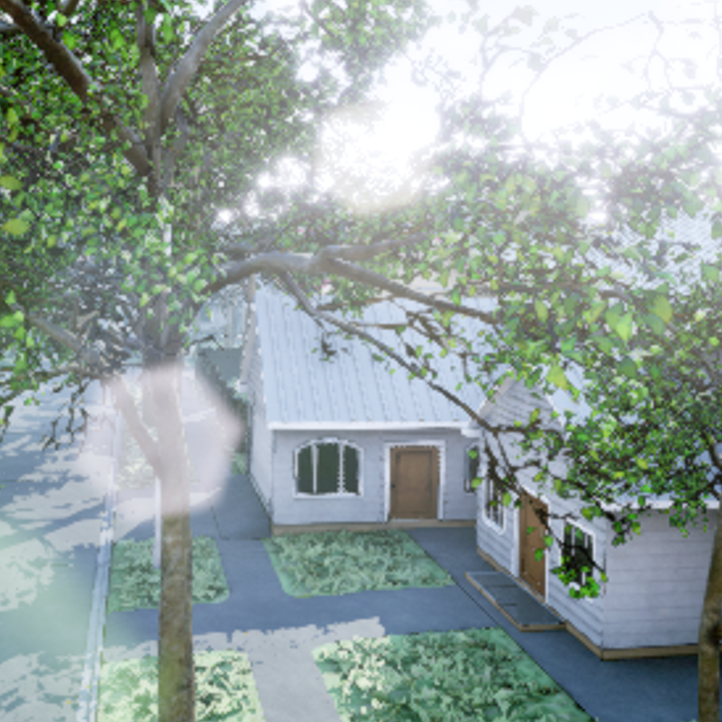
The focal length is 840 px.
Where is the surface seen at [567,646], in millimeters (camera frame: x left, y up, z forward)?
(-3932, -5507, 17688)

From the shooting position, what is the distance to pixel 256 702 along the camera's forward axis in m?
15.1

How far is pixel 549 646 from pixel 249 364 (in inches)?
560

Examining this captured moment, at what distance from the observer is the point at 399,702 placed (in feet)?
49.4

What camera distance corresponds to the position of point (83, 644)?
55.9 ft

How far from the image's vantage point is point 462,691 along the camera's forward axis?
15511 mm

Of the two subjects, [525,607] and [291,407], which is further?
[291,407]

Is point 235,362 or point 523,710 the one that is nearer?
point 523,710

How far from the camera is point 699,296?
12.9 meters

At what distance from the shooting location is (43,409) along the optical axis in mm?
42048

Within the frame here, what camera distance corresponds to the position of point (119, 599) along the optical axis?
1927 centimetres

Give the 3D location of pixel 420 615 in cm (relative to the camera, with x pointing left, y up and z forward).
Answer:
(-114, -532, 1883)

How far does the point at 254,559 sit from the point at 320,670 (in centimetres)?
595

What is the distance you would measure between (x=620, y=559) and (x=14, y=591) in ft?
43.2

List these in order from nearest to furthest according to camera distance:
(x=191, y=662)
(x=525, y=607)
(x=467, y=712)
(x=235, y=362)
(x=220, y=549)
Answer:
(x=191, y=662)
(x=467, y=712)
(x=525, y=607)
(x=220, y=549)
(x=235, y=362)

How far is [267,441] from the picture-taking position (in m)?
25.5

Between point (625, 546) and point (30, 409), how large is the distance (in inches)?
1307

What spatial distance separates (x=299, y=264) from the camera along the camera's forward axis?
8.52m

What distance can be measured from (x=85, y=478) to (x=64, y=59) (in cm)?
2223

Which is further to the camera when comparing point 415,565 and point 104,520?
point 104,520

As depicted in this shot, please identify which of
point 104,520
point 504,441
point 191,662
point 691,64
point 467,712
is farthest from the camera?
point 104,520

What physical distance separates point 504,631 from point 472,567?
11.8ft

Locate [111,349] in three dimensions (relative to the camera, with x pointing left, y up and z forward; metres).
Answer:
(3.34, 0.18, 10.92)
